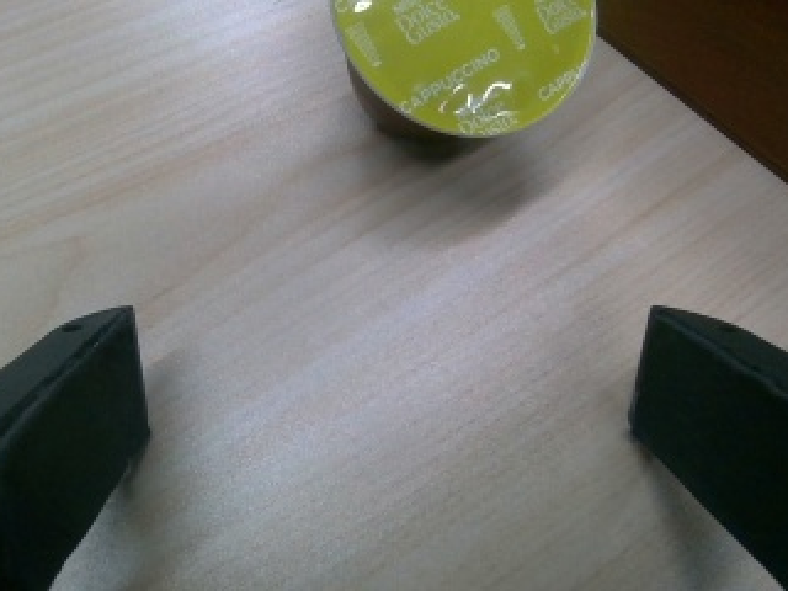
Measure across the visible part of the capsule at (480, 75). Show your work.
Physical size ≈ 4.6 cm
Opposite edges: (350, 75), (582, 75)
Apparent size = 582 − 350 = 232 px
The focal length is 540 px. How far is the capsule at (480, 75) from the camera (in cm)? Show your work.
Distance = focal length × physical size ÷ apparent size = 540 × 4.6 ÷ 232 = 10.7 cm
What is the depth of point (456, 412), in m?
0.104
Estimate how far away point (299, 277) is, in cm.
11.7
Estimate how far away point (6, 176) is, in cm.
12.9
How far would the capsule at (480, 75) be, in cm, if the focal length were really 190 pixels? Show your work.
Distance = focal length × physical size ÷ apparent size = 190 × 4.6 ÷ 232 = 3.8 cm
